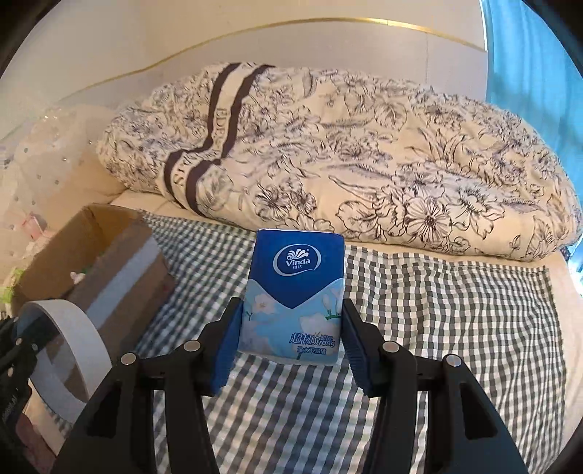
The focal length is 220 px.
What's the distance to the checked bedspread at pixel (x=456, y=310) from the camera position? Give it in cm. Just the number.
24.4

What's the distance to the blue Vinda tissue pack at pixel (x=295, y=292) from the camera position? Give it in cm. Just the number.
9.8

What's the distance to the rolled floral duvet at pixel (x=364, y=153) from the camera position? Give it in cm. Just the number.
42.1

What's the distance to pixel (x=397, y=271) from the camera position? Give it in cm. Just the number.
31.7

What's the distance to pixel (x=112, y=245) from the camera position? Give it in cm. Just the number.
20.8

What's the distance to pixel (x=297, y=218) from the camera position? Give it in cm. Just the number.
37.5

